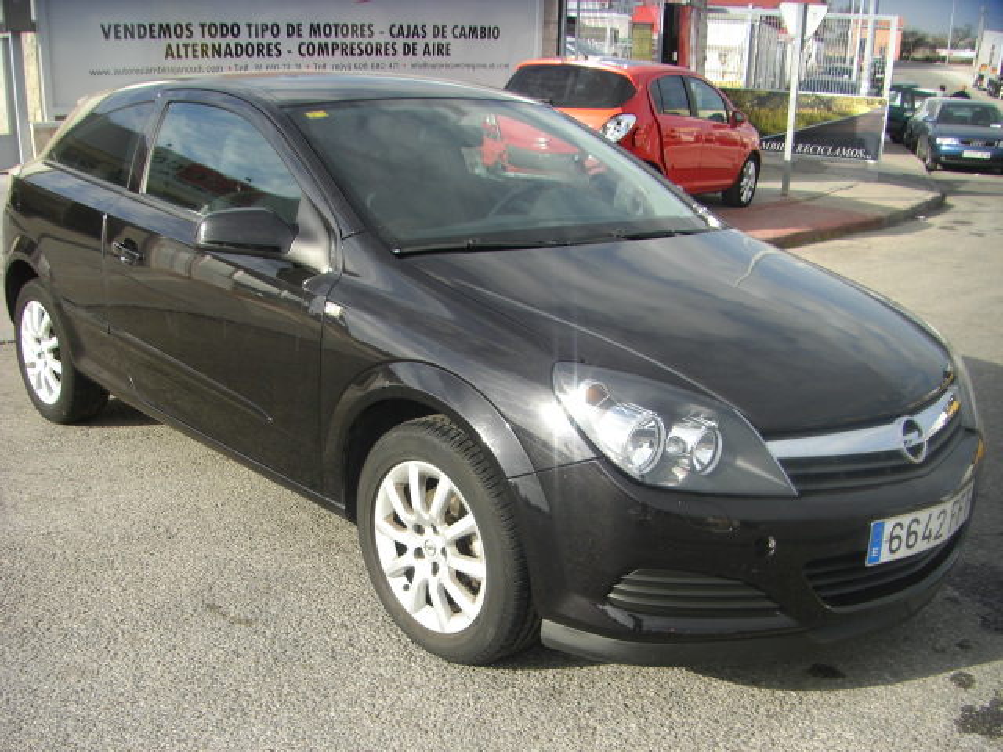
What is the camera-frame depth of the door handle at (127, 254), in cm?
376.6
